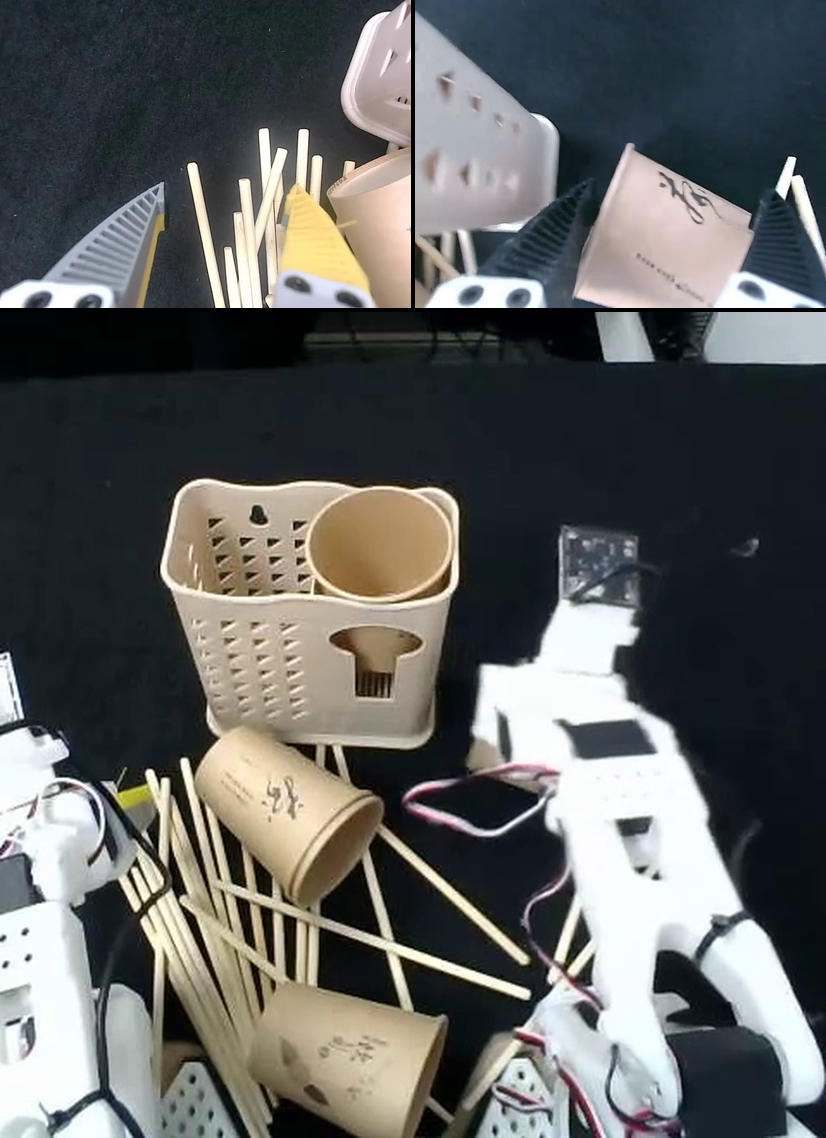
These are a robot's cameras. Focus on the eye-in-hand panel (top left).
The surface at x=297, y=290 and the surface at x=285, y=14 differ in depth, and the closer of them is the surface at x=297, y=290.
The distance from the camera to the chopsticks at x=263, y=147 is 0.17 m.
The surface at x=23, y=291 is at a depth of 0.07 m.
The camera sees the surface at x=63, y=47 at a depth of 0.17 m.
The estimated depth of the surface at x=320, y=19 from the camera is 0.17 m.
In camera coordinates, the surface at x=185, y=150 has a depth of 0.17 m.
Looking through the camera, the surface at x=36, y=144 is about 0.16 m away.
